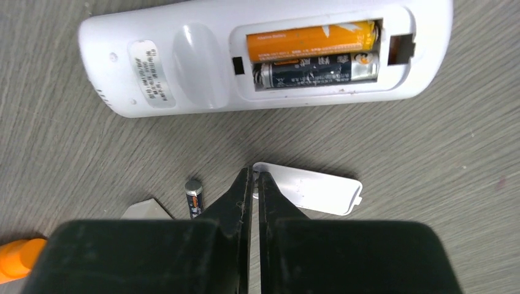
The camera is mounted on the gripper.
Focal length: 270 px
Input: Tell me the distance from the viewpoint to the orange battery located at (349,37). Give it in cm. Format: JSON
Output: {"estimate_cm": 8.8}
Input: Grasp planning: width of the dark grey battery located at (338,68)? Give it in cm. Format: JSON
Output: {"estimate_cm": 1.0}
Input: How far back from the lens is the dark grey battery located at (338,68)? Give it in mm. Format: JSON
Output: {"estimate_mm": 95}
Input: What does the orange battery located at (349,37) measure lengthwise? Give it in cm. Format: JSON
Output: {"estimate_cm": 4.4}
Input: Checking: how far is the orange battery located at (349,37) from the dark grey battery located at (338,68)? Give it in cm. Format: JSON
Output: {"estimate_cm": 1.1}
